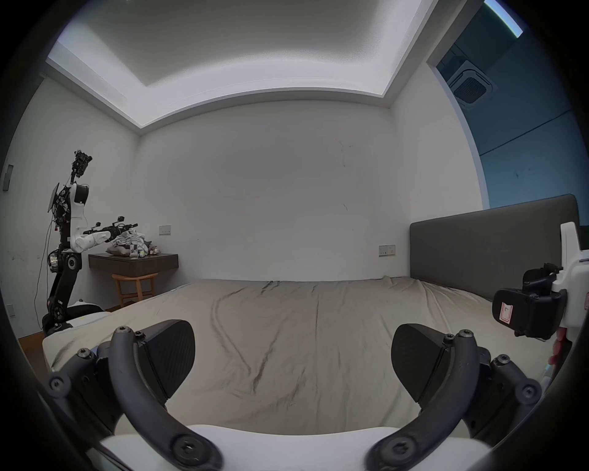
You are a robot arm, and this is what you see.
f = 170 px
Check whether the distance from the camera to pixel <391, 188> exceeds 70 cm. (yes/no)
Yes
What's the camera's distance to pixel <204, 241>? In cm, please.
148.6 cm
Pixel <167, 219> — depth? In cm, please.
149.8 cm
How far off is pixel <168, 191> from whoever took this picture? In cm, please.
150.3 cm
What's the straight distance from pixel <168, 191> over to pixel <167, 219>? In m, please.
0.294 m
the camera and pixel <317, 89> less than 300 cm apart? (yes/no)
Yes
